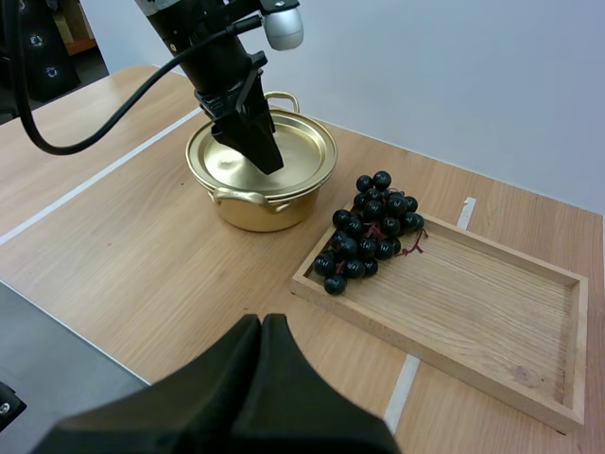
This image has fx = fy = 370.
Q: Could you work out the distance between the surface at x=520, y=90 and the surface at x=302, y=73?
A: 302 millimeters
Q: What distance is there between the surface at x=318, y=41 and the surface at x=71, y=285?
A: 440 millimeters
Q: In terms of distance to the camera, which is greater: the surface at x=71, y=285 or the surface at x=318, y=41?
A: the surface at x=318, y=41
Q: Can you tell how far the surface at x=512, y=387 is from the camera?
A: 298 millimeters
